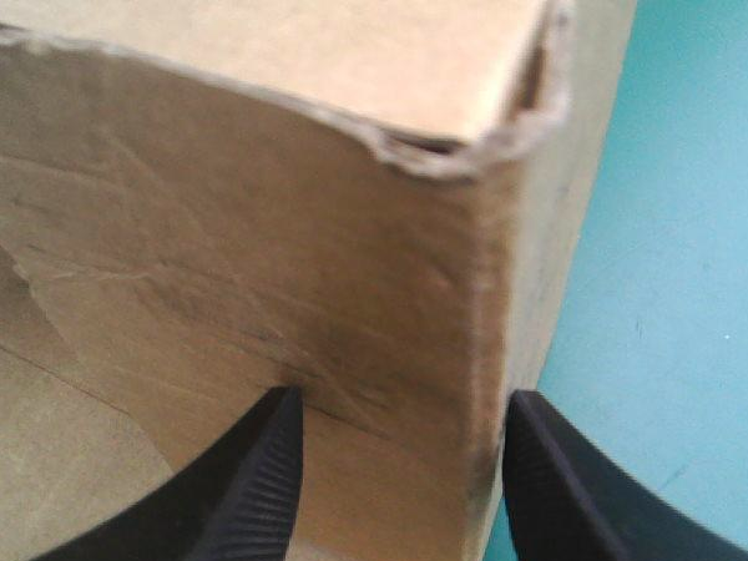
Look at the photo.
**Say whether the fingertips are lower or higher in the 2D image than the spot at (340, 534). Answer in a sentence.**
The fingertips are higher in the 2D image.

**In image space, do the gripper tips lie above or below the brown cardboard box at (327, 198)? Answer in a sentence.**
In the picture, the gripper tips are below the brown cardboard box at (327, 198).

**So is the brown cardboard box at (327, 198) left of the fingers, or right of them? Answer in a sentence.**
Measured against the claw, the brown cardboard box lies left.

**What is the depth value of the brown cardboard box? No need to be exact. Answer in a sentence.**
The distance between the camera and the brown cardboard box comes out to 3 inches.

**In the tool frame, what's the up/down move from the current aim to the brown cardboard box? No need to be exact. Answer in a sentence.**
The TCP, moving up or down in the tool frame to center on the brown cardboard box, needs to go 2 inches up.

